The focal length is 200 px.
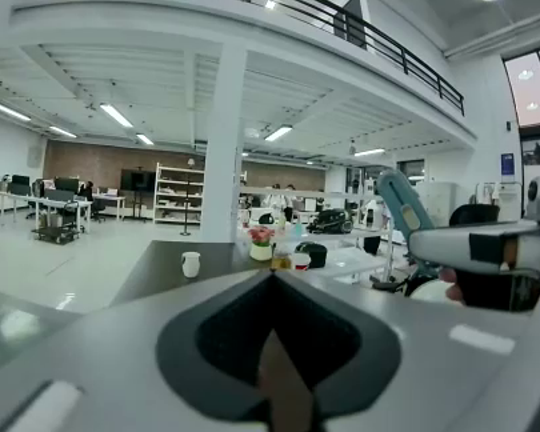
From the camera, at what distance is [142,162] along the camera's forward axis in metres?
5.162

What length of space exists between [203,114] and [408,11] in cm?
463.4

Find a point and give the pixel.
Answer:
(275, 282)

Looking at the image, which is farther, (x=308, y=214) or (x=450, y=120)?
(x=308, y=214)

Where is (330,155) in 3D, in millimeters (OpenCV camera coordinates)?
(586, -576, 1837)

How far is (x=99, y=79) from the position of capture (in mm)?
1939

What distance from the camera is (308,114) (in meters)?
2.874

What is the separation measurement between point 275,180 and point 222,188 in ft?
13.486

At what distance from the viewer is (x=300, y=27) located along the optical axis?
1.293 meters

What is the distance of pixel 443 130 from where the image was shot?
8.233 ft

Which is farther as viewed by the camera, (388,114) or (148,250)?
(388,114)

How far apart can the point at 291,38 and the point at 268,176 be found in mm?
4006

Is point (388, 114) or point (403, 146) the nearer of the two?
point (388, 114)

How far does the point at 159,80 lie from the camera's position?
2.165 metres

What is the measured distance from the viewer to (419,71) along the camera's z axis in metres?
2.460

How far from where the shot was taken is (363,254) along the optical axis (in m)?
2.661

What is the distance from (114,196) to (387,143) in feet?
25.240

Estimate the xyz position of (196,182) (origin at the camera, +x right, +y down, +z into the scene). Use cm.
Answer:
(-218.8, -96.7, 573.3)

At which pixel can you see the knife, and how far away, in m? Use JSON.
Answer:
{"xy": [402, 202], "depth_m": 0.169}
